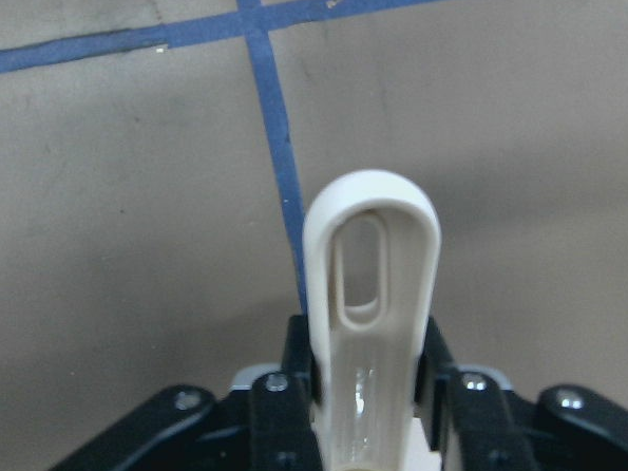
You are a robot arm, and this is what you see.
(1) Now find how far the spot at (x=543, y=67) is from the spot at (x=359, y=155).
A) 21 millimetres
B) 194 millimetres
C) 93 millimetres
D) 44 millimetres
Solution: C) 93 millimetres
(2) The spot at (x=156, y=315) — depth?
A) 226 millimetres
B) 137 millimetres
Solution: A) 226 millimetres
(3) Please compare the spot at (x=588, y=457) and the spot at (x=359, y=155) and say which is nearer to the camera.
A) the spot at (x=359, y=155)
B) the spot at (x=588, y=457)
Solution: B) the spot at (x=588, y=457)
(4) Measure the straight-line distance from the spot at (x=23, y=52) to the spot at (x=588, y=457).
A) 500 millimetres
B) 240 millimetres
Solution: B) 240 millimetres
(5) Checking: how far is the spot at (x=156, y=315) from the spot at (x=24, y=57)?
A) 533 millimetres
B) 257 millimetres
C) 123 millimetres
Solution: C) 123 millimetres
